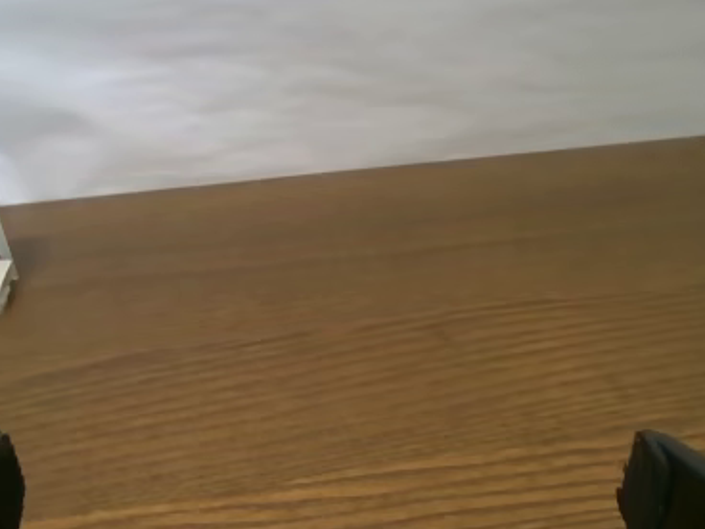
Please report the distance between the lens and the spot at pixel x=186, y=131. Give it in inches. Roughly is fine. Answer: Approximately 23 in.
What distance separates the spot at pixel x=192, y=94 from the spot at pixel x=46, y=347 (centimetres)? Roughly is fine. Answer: Best guess: 28 cm.
